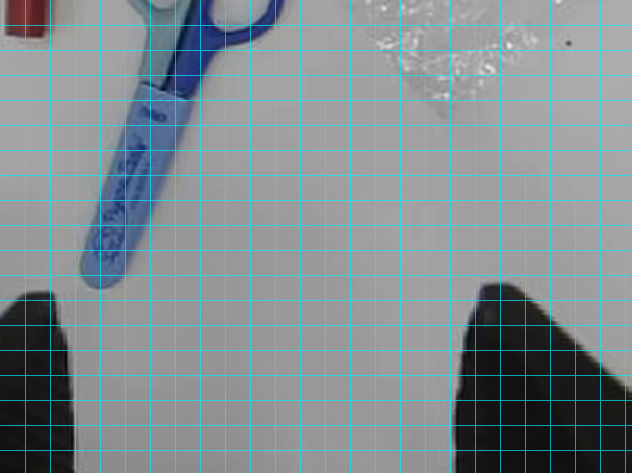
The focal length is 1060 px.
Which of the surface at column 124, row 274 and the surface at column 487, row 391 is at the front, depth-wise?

surface at column 487, row 391

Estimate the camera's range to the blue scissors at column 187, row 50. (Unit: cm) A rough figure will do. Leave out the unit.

34

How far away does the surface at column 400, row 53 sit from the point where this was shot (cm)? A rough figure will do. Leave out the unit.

34

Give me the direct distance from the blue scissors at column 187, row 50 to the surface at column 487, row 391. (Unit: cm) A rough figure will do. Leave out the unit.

24

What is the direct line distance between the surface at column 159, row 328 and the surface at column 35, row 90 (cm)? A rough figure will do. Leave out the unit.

9

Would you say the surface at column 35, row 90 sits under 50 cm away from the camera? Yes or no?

Yes

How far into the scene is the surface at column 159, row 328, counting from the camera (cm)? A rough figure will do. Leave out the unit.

36

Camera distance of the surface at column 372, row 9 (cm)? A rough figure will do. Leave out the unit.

34

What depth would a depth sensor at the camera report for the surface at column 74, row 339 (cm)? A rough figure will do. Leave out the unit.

36

